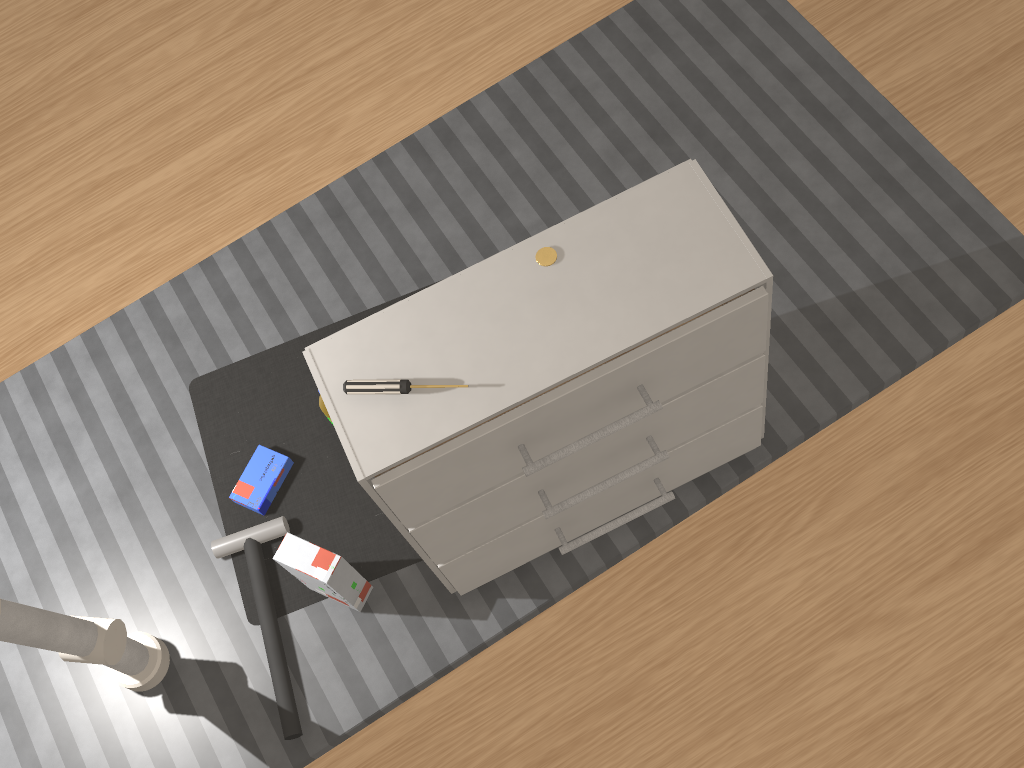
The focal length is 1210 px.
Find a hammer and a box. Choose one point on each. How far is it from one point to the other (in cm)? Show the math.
Hammer: at (266, 612), depth ≈ 168.8 cm
Box: at (261, 479), depth ≈ 177.5 cm
Gap across the image ≈ 18.0 cm
Depth gap = 177.5 - 168.8 = 8.7 cm
Distance = √(gap across the image² + depth gap²) = √(18.0² + 8.7²) = 20.0 cm
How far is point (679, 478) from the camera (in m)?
1.653
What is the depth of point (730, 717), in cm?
221.4
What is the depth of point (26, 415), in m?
1.918
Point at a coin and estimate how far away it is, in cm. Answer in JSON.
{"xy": [546, 256], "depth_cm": 133.5}
